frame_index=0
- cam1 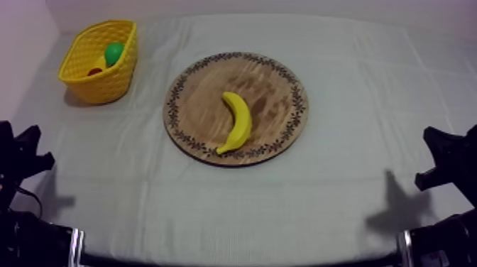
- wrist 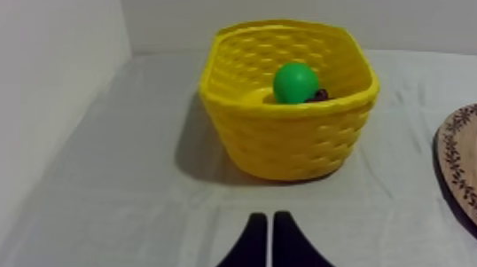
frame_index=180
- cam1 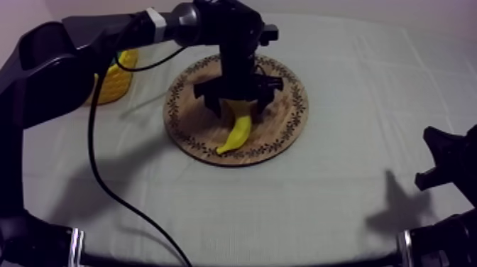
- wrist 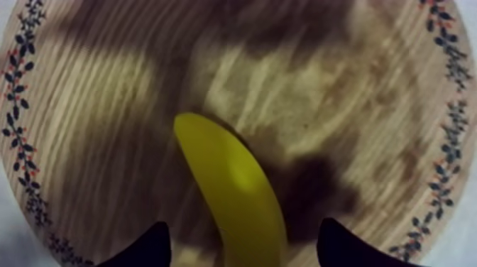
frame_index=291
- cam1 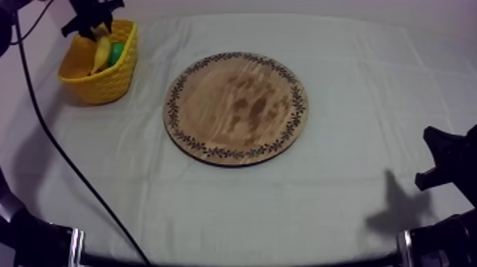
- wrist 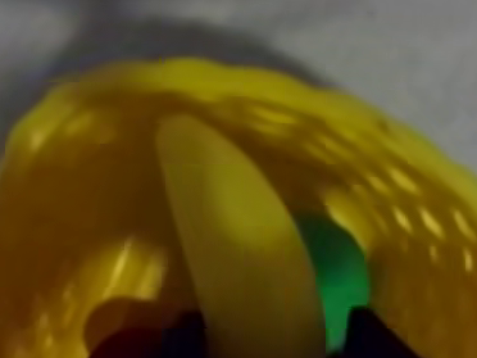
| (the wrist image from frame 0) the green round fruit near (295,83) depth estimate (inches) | 17.0 |
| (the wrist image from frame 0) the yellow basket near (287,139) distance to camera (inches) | 12.6 |
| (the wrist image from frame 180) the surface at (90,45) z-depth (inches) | 5.1 |
